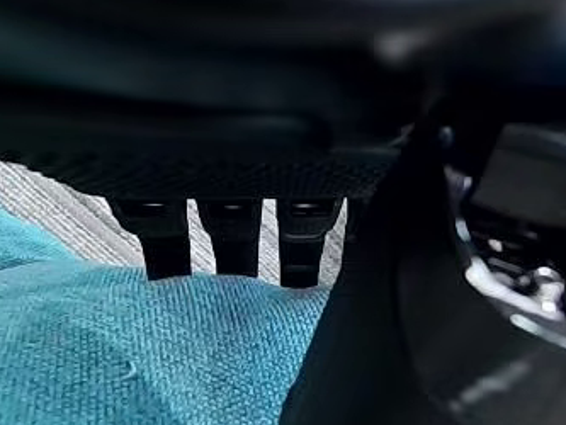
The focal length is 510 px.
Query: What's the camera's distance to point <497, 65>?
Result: 6.2 cm or so.
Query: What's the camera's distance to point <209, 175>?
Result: 8.8 cm or so.
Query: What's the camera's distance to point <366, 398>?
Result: 6.5 cm or so.
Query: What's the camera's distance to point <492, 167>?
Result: 6.3 cm or so.
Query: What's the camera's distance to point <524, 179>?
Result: 6.4 cm or so.
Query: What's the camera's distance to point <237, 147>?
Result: 7.3 cm or so.
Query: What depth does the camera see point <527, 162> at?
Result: Point <527, 162> sits about 6.2 cm away.
